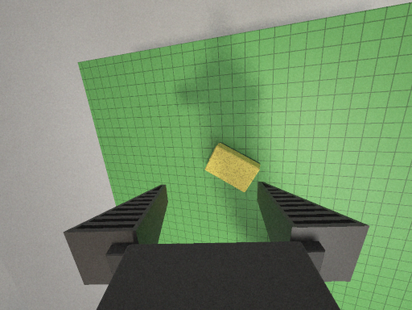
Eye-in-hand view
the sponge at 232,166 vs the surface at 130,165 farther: surface at 130,165
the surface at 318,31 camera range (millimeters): 308
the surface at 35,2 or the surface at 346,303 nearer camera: surface at 346,303
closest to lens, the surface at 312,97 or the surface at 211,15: surface at 312,97
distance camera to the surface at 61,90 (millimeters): 1616
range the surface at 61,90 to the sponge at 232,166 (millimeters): 1888
